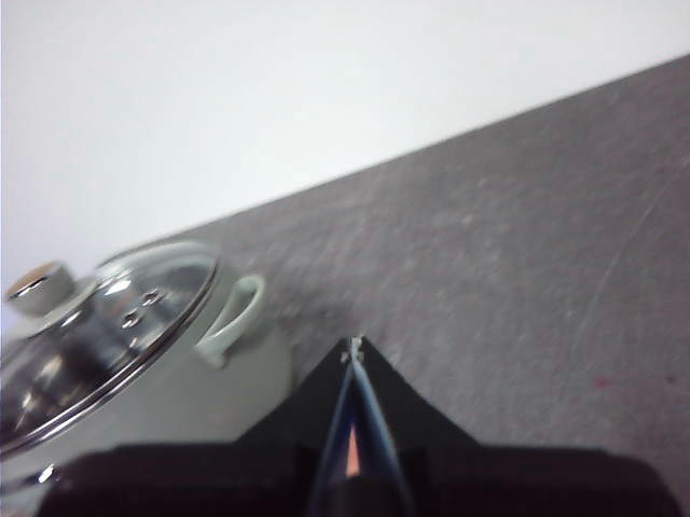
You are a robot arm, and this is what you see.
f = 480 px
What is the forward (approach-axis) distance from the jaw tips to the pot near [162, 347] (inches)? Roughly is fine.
Around 6 in to go.
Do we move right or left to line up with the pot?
Left, judging by the image.
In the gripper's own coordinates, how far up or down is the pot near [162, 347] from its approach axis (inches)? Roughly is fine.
Shift 4 in down.
